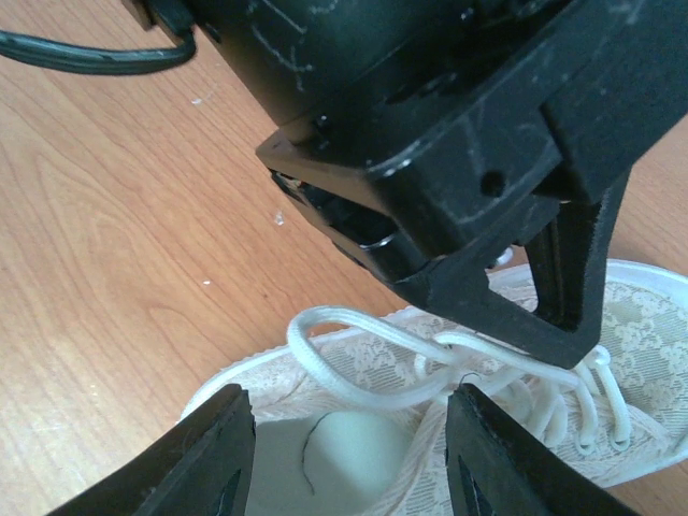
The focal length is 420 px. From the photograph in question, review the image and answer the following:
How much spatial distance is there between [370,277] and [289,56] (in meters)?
0.164

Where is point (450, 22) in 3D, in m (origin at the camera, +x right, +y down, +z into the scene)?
(0.016, -0.035, 0.062)

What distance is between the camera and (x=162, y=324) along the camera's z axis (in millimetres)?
204

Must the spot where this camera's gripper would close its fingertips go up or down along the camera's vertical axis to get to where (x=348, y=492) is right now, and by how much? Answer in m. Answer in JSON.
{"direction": "down", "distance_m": 0.056}

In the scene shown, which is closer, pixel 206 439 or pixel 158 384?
pixel 206 439

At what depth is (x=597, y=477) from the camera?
15.2cm

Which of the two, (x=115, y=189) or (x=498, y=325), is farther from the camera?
(x=115, y=189)

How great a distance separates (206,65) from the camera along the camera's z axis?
10.07 inches

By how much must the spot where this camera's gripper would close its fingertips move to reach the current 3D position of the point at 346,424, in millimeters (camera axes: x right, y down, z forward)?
(0, 32, 72)

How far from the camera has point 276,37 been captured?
0.205 ft

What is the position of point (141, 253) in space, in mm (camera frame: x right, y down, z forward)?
(-104, -2, 214)

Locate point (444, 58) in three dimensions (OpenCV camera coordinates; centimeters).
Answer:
(1.5, -3.0, 6.3)

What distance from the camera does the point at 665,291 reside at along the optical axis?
0.178m

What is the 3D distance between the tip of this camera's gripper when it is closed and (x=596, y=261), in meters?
0.072

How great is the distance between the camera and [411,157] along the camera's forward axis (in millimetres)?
44

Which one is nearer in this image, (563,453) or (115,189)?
(563,453)

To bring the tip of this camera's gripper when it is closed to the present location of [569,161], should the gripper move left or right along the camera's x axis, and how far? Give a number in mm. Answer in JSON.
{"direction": "right", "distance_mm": 27}

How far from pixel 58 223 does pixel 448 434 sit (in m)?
0.218

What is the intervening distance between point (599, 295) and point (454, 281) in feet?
0.194

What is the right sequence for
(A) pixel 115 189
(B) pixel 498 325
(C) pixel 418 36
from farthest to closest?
1. (A) pixel 115 189
2. (B) pixel 498 325
3. (C) pixel 418 36

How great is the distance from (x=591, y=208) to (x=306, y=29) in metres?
0.077

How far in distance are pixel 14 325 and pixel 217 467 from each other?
0.605ft

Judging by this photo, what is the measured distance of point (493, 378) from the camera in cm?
15.0

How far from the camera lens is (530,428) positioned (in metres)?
0.153

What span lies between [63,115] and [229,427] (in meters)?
0.239

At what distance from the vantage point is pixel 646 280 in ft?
0.593

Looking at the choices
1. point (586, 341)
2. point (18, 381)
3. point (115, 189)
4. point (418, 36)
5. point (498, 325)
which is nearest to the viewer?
point (418, 36)
